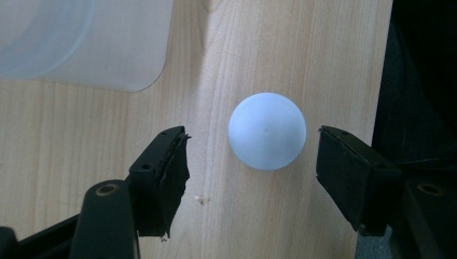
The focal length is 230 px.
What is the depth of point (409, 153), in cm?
28.3
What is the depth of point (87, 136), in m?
0.19
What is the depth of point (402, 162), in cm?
29.1
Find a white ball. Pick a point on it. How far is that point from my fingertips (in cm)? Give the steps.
Where the fingertips would meet: at (248, 145), depth ≈ 11.4 cm
White ball: at (267, 124), depth ≈ 12.1 cm
Ahead = object depth - fingertip depth = 12.1 - 11.4 = 0.7 cm
Right of the fingertips ≈ 1.1 cm
Down from the fingertips ≈ -1.0 cm
Straight-line distance = √(ahead² + right² + down²) = √(0.7² + 1.1² + (-1.0)²) = 1.6 cm
